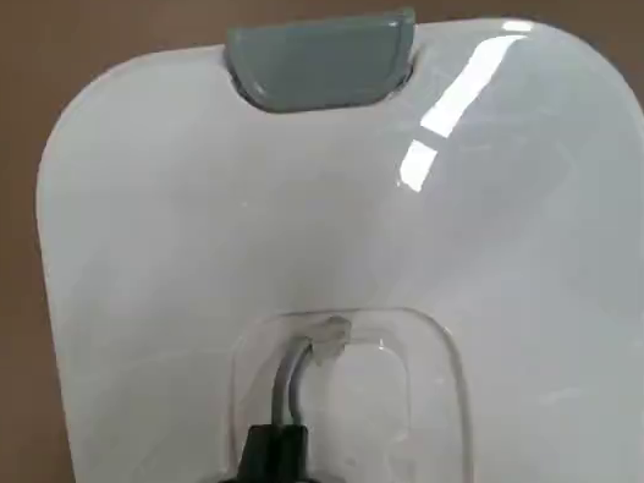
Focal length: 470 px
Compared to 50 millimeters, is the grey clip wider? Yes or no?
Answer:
no
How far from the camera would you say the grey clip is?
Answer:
153 millimeters
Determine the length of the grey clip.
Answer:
57 millimeters
